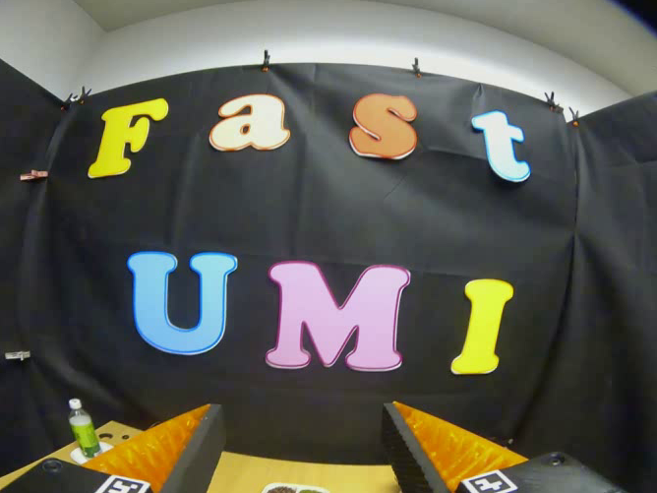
The real-world distance between the spot at pixel [349, 223] and the green bottle at [83, 429] is approximately 91.5cm.
The depth of the green bottle at [83, 429] is 47.9cm.
The spot at pixel [349, 223] sits 81.9cm from the camera.
The straight-line distance between the spot at pixel [429, 260] and the spot at pixel [489, 316] is 25.4cm.
Measured from the camera, the spot at pixel [548, 148] is 86.3cm away.
The spot at pixel [429, 260] lies at roughly 81.0cm from the camera.
Seen from the camera, the spot at pixel [519, 368] lies at a depth of 77.6cm.
The distance from the camera to the spot at pixel [349, 413] comes out to 75.5cm.
